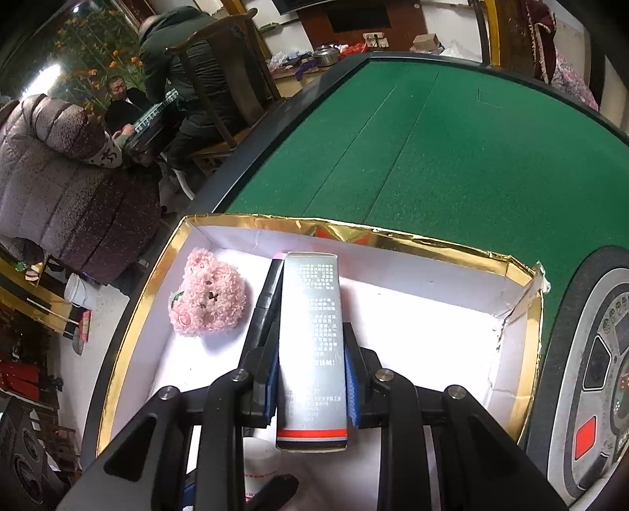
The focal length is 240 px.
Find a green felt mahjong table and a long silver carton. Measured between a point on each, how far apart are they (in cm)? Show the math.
Green felt mahjong table: at (433, 130), depth: about 17.8 cm
Long silver carton: at (311, 334), depth: about 9.9 cm
Gap across the image: about 19.2 cm
Depth gap = 17.8 - 9.9 = 7.9 cm
Total distance = sqrt(gap across the image^2 + depth gap^2) = sqrt(19.2^2 + 7.9^2) = 20.8 cm
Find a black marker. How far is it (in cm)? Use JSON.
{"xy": [267, 303], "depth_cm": 12.7}
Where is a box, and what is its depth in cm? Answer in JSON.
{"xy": [393, 240], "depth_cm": 10.5}
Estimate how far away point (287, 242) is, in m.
0.14
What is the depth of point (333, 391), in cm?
8.4
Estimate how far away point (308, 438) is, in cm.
7.3
